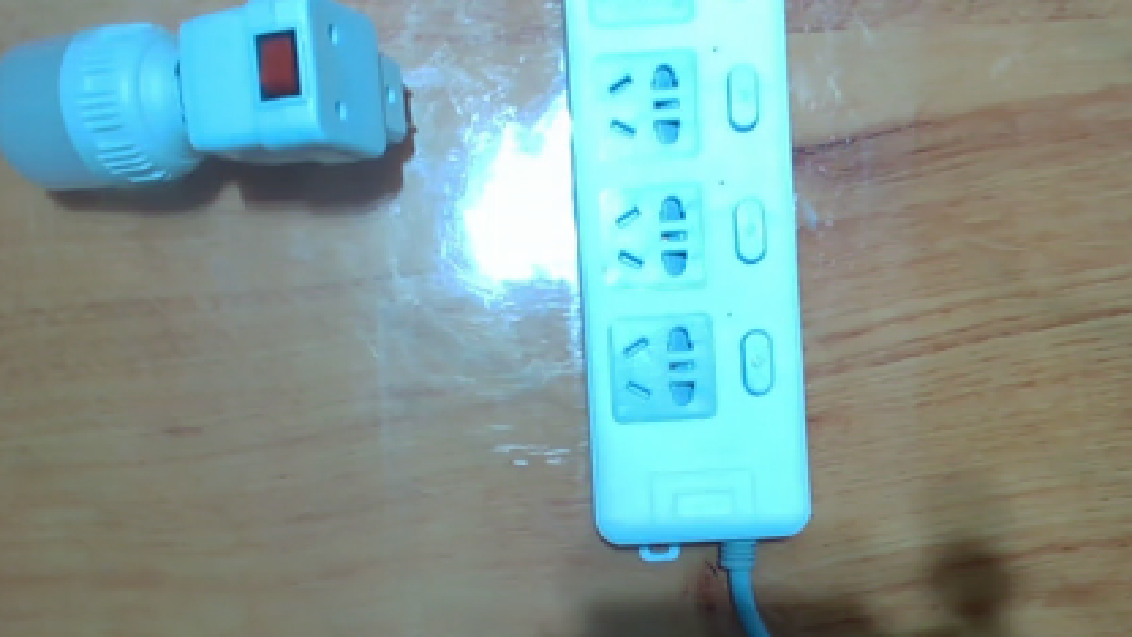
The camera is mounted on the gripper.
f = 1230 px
[INFO] true width of the socket located at column 665, row 344: 1.3 inches.
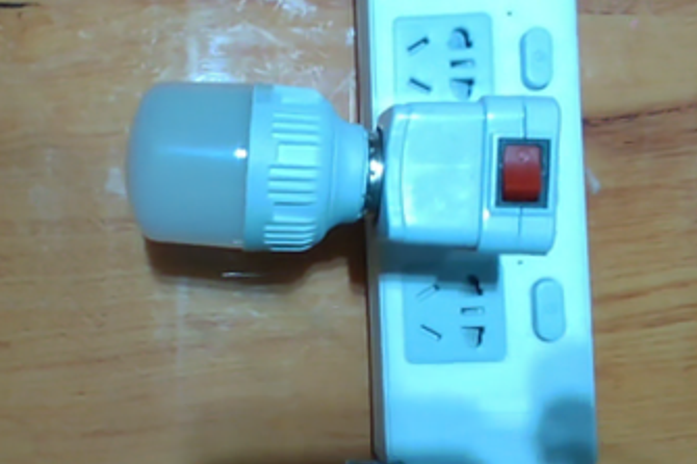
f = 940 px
[INFO] true width of the bulb located at column 248, row 169: 1.8 inches.
